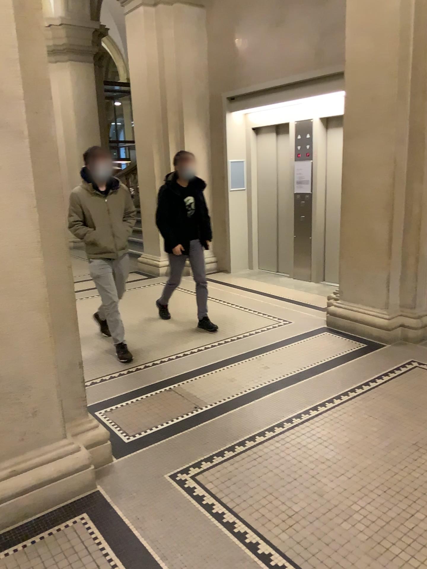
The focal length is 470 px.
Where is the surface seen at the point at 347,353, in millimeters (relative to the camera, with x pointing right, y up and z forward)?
(1155, -646, 4059)

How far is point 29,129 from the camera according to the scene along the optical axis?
6.91 feet

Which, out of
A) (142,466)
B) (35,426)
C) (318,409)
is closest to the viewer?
(35,426)

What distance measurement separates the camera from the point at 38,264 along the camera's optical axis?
223 centimetres

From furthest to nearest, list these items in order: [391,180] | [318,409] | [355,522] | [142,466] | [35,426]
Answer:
[391,180] > [318,409] > [142,466] > [35,426] > [355,522]

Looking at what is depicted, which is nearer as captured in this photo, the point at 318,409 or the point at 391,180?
the point at 318,409

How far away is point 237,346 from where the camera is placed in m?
4.34

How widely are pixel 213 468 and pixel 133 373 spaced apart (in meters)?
1.45

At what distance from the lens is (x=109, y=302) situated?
163 inches

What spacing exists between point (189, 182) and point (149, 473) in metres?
2.95

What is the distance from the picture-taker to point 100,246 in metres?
4.11

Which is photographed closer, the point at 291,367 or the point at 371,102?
the point at 291,367

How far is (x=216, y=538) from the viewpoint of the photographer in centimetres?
209

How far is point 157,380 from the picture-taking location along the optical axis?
12.2 feet

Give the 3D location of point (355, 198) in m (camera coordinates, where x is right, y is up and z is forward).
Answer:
(1.34, 0.75, 4.41)

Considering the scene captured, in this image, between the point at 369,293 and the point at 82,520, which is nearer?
the point at 82,520

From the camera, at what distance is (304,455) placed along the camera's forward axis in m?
2.66

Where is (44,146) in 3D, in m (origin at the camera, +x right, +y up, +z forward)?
(-0.80, 0.63, 2.25)

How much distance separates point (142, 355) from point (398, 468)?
2392 mm

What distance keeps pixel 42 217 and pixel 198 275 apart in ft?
8.75

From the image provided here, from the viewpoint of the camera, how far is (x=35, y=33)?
2133mm

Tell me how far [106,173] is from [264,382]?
220 centimetres

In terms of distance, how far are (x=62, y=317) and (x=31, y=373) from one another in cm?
32
